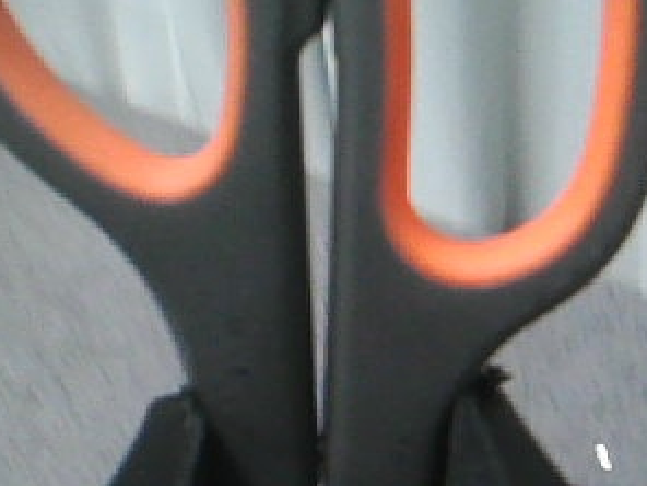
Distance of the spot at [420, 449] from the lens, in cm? 10.8 cm.
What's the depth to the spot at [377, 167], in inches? 3.9 in.
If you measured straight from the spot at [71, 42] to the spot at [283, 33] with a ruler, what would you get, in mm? 687 mm.
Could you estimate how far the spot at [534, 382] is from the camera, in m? 0.426 m.
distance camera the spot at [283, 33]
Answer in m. 0.096 m.
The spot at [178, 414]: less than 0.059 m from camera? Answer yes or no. No.
